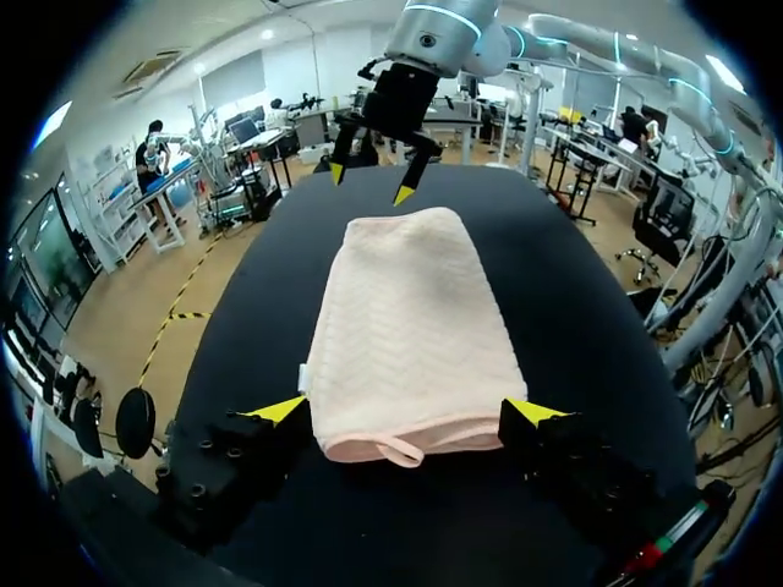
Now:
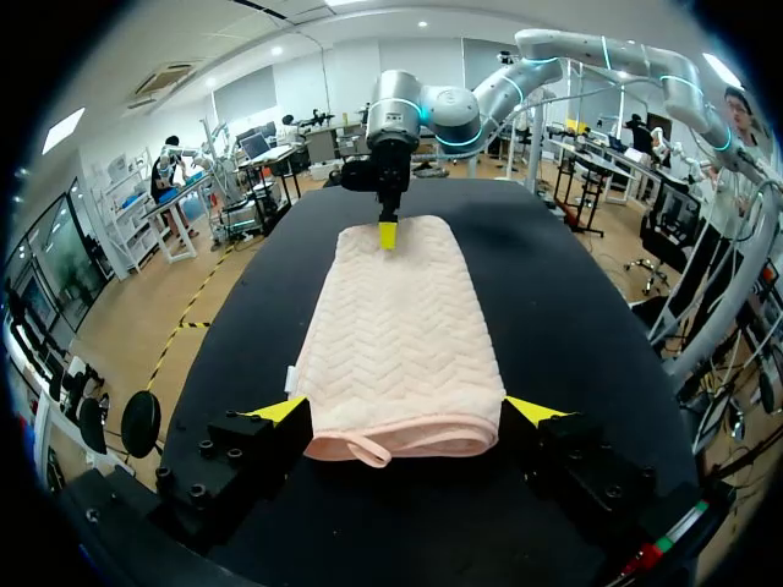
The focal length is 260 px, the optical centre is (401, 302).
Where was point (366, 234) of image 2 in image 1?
[377, 225]
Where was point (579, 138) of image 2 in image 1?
[574, 127]
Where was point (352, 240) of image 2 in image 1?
[362, 230]
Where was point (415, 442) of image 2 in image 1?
[444, 438]
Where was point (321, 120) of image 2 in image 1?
[310, 104]
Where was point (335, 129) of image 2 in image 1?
[325, 112]
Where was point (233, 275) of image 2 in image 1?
[224, 264]
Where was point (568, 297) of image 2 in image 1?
[573, 289]
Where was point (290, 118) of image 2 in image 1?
[279, 101]
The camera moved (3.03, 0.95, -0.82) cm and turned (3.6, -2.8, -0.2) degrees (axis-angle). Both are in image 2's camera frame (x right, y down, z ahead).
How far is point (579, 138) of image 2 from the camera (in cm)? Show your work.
Match in image 1: (574, 127)
Lens distortion: too large to triangulate
Depth ≈ 145.4 cm
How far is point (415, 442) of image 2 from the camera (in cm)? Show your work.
Match in image 1: (444, 438)
Lens distortion: too large to triangulate
Depth ≈ 17.9 cm
